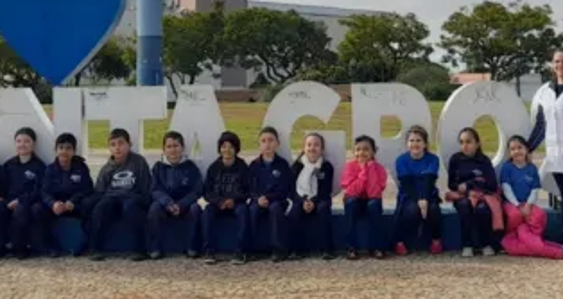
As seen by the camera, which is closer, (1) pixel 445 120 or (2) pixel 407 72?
(1) pixel 445 120

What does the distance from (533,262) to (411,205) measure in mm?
1081

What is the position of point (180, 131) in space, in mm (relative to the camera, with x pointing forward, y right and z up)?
(7970, -915, 168)

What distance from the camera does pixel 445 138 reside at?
7810 millimetres

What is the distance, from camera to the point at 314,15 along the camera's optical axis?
69581mm

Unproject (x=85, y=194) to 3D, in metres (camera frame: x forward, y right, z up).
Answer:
(7.66, -1.69, -0.38)

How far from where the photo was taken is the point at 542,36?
4996cm

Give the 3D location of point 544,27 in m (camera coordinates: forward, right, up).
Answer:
(49.92, 15.31, 7.09)

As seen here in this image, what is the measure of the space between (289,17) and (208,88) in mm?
45666

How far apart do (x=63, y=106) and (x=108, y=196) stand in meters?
1.10

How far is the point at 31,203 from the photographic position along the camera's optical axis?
7.57 meters

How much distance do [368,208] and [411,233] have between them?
0.42 metres

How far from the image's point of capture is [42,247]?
759cm

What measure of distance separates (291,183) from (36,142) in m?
2.37

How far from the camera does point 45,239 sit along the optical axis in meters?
7.60

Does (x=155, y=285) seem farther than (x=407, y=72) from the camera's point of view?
No

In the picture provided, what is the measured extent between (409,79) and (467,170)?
39.4 meters

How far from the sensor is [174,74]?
55072mm

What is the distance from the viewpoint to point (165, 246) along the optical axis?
758cm

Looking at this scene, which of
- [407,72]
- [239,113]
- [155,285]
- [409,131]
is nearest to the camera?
[155,285]

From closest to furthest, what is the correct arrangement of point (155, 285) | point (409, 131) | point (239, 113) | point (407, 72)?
point (155, 285) → point (409, 131) → point (239, 113) → point (407, 72)

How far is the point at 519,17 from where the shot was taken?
48979 millimetres

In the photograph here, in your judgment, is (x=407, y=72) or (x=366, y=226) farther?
(x=407, y=72)
